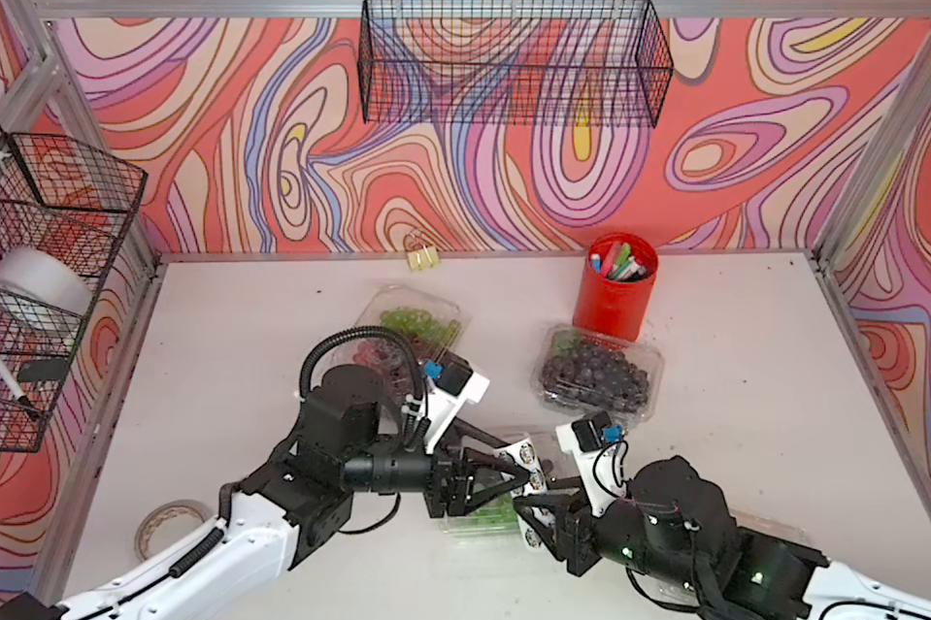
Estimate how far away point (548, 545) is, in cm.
70.6
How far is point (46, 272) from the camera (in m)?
0.75
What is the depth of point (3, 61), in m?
0.88
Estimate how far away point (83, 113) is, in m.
1.02
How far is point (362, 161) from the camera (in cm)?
111.9
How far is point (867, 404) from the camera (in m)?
1.04
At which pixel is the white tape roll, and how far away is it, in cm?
(38, 276), 75.0 cm
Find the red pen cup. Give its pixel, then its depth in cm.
(617, 271), 106.9 cm
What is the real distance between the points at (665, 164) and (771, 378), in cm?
37.2
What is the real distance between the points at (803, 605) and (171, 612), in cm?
46.3
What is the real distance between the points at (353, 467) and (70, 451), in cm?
59.1
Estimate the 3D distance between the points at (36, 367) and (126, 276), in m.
0.49
